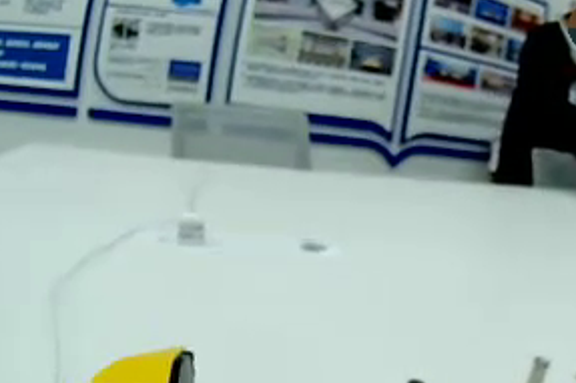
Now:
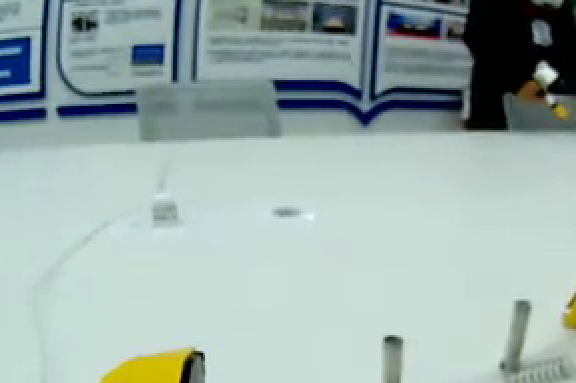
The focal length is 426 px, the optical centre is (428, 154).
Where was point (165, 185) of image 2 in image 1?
[195, 205]
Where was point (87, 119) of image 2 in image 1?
[118, 125]
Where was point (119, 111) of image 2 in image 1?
[151, 122]
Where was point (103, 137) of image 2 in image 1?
[132, 146]
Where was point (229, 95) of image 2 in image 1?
[262, 122]
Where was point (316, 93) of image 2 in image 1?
[347, 130]
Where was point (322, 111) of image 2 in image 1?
[352, 148]
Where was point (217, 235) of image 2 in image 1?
[242, 261]
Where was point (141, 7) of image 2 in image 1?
[183, 22]
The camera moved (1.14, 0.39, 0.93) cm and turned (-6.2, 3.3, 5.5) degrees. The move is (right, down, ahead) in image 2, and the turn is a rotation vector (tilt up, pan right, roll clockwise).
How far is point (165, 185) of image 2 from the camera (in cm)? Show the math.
Same point in image 1: (195, 205)
Lens distortion: too large to triangulate
Depth by eye ≈ 61.5 cm
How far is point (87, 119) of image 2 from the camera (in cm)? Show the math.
Same point in image 1: (118, 125)
Lens distortion: too large to triangulate
Depth by eye ≈ 162.2 cm
